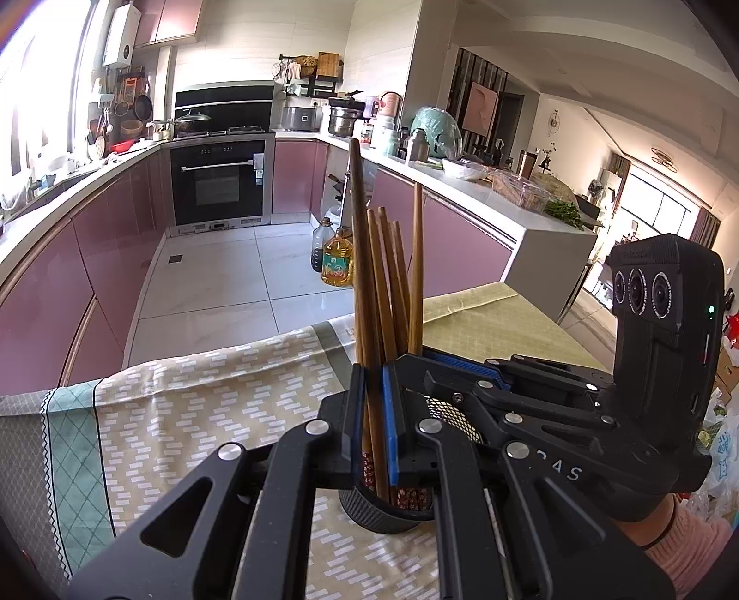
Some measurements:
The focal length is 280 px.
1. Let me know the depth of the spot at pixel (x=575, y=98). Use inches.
Its depth is about 103.1 inches.
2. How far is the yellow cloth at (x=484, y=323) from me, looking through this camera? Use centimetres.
Estimated at 40.4 centimetres.
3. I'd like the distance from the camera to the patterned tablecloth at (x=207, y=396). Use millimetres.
It's 232 millimetres away.
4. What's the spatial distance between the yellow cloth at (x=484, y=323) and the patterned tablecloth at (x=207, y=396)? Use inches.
About 14.8 inches.
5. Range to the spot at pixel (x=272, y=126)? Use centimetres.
Close to 207.1 centimetres.
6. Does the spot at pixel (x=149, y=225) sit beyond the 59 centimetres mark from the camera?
yep
